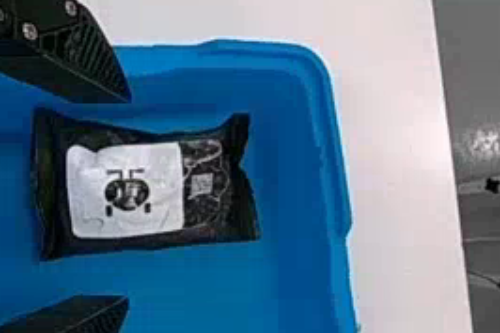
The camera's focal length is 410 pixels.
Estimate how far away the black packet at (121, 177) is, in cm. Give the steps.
Physical size ~ 12.1 cm
Endpoints: (32, 185), (238, 167)
Size in the image = sqrt((238 - 32)**2 + (185 - 167)**2) = 207 px
Depth = focal length * physical size / size in the image = 410 * 12.1 / 207 = 24.0 cm
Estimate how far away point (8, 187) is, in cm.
24.5
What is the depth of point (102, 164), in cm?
22.9
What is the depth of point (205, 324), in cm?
29.2
